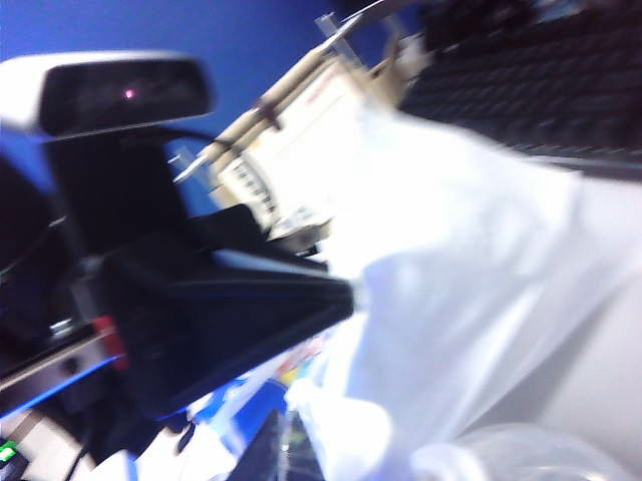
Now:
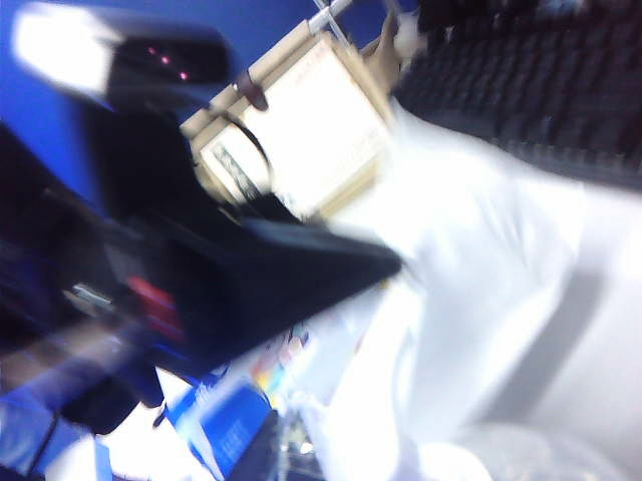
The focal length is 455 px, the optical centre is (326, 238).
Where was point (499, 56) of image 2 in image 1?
[498, 69]
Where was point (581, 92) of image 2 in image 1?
[577, 95]
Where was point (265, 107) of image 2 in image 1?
[279, 129]
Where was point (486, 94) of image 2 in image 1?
[488, 104]
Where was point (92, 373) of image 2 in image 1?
moved
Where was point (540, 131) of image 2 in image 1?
[540, 133]
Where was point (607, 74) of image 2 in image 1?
[600, 77]
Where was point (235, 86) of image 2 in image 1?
[252, 110]
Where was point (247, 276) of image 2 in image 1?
moved
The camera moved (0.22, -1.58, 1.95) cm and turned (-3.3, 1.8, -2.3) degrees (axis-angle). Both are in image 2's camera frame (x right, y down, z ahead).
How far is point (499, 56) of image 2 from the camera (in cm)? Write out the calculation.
Match in image 1: (498, 69)
Lens distortion: small
With the camera's turn undone = (498, 69) rotated by (3.3, -1.8, 2.3) degrees = (493, 48)
Shift in y = 48 - 56 = -8 px, too small to triangulate
Estimated depth ≈ 38.8 cm
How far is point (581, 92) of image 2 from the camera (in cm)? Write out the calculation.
Match in image 1: (577, 95)
Lens distortion: small
With the camera's turn undone = (577, 95) rotated by (3.3, -1.8, 2.3) degrees = (569, 78)
Shift in y = 78 - 92 = -14 px
Pixels from centre = 78 - 238 = -160 px
Depth = (focal length * move down - pixels from centre * move ahead) / shift = (455 * (-1.58) - (-160) * 1.95) / (-14) = (-718.9 - (-312)) / (-14) = -406.9 / (-14) = 29.1 cm
